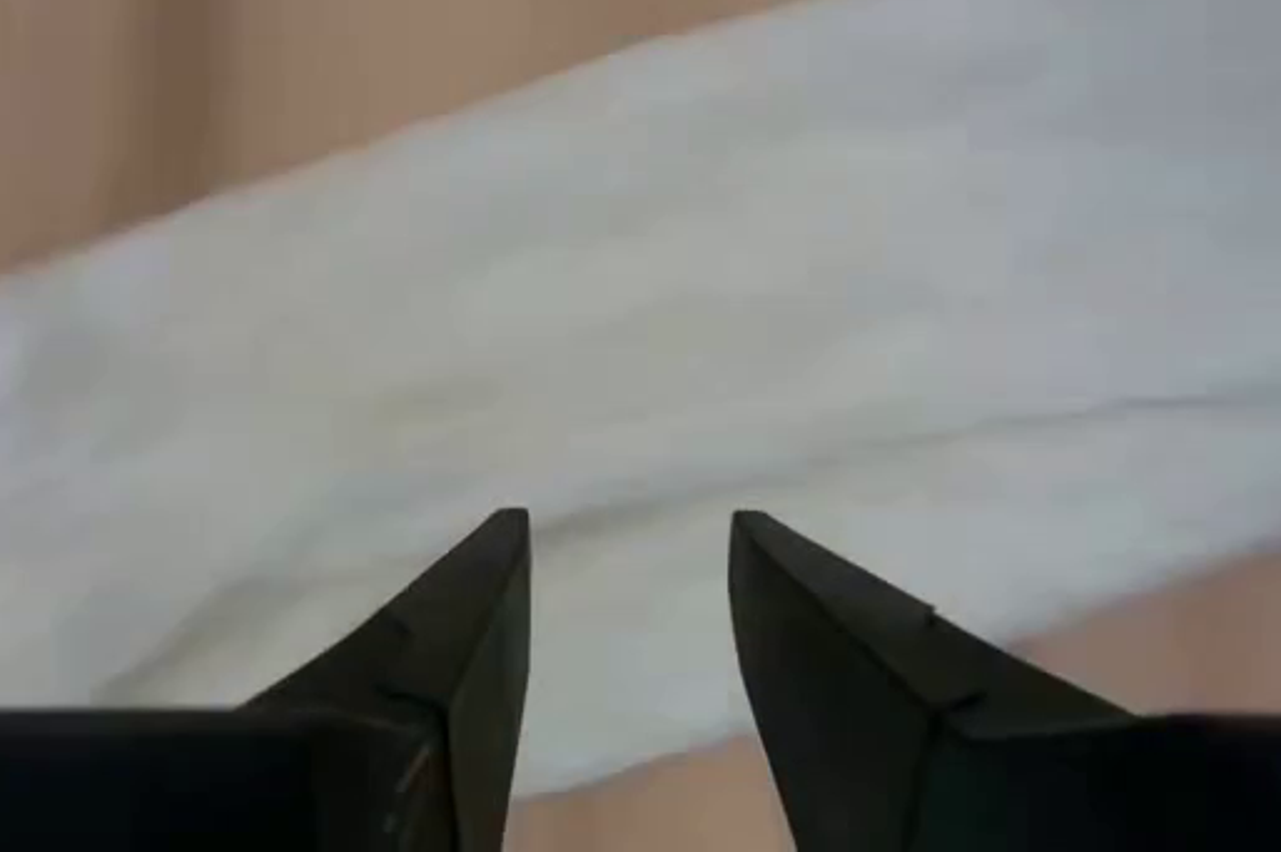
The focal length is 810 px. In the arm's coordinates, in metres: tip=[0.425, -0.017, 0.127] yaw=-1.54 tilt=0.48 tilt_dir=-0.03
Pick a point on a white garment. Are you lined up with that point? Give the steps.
White garment: at (885, 267)
Going straight down, the gripper lands at: (598, 535)
Error right in the picture ≈ 0.087 m
Error up in the picture ≈ 0.079 m
Picture right, in the arm's axes = (cos(yaw), sin(yaw)) = (cos(-1.54), sin(-1.54)) = (0.031, -1.000)
Picture up, in the arm's axes = (-sin(yaw), cos(yaw)) = (1.000, 0.031)
Move = error right · picture right + error up · picture up = 0.087 · (0.031, -1.000) + 0.079 · (1.000, 0.031) = (0.082, -0.085) m
Target = tip + move = (0.425, -0.017) + (0.082, -0.085) = (0.507, -0.102) m
Distance to move = √(0.082² + (-0.085)²) = 0.118 m
Lined up (within 0.02 m)? 0.118 ≥ 0.02, so no
